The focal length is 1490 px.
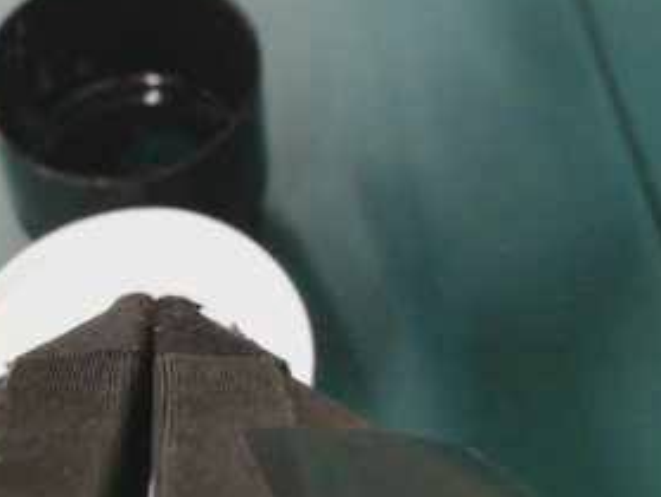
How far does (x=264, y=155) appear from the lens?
0.411m

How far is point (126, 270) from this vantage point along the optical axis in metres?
0.349

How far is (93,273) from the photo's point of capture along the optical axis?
0.349 metres

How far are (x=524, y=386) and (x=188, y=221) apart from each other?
0.354 ft

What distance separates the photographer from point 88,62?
1.367ft

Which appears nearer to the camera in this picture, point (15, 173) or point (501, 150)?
point (15, 173)

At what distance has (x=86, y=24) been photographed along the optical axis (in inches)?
15.96

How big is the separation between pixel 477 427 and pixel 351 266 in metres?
0.061

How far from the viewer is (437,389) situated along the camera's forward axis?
39.2cm

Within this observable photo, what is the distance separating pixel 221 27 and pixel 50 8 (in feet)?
0.151

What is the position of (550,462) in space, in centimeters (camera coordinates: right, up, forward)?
(5.6, -5.5, 37.9)

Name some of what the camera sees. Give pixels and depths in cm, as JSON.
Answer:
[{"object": "paper cup", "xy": [245, 280], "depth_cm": 33.5}]

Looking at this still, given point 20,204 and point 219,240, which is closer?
point 219,240

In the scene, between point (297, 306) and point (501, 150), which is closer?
point (297, 306)

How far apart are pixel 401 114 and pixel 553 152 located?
0.046 metres

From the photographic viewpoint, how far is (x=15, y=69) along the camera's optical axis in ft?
1.294

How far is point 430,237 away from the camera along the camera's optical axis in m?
0.421

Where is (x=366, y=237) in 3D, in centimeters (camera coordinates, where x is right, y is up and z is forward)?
(1.0, 0.3, 42.2)
